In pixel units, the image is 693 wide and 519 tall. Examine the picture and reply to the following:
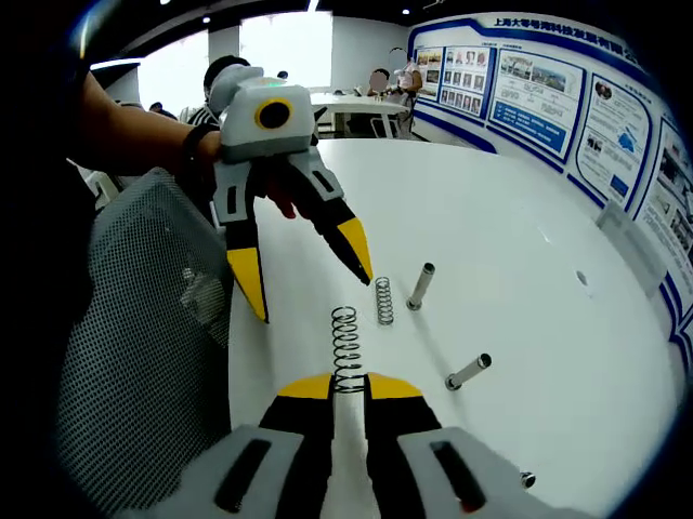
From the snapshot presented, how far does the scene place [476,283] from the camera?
26.0cm

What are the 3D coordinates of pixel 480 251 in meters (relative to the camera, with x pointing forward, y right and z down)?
(0.305, 0.195, -0.025)

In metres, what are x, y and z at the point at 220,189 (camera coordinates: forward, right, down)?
(0.140, -0.095, -0.057)

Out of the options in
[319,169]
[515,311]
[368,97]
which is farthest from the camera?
[368,97]

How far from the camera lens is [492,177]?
54.7 centimetres

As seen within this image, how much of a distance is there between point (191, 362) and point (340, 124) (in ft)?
11.781

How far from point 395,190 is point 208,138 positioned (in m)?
0.333

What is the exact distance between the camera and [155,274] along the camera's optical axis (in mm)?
159

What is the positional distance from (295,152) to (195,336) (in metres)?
0.200

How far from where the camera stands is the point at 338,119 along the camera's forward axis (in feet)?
9.779

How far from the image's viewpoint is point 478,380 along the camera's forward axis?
0.578 ft

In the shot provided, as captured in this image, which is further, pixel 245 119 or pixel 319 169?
pixel 319 169

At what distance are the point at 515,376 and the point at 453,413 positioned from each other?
0.087m

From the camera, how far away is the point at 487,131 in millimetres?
2007

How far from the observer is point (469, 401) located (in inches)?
6.37

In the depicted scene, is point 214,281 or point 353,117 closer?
point 214,281

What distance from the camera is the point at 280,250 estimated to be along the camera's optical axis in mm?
285

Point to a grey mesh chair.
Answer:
(142, 324)
